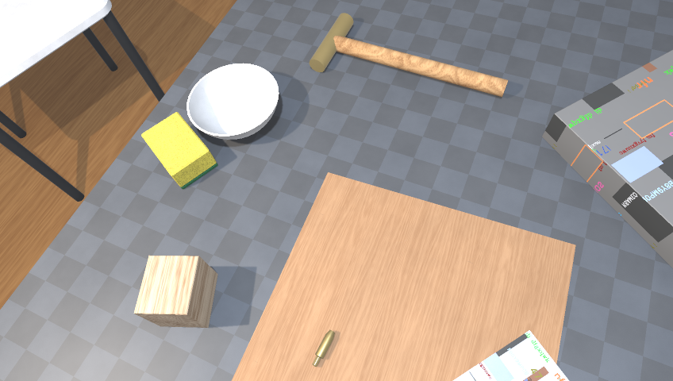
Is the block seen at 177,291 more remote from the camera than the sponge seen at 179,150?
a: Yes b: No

b: No

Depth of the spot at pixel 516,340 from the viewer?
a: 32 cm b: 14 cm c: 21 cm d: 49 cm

d: 49 cm

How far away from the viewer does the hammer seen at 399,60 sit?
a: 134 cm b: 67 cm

b: 67 cm

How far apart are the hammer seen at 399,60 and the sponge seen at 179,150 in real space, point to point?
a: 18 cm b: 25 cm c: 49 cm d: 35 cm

d: 35 cm

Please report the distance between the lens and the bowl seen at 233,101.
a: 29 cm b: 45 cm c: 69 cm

c: 69 cm

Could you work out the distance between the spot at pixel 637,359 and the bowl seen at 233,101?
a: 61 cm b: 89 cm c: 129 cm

a: 61 cm

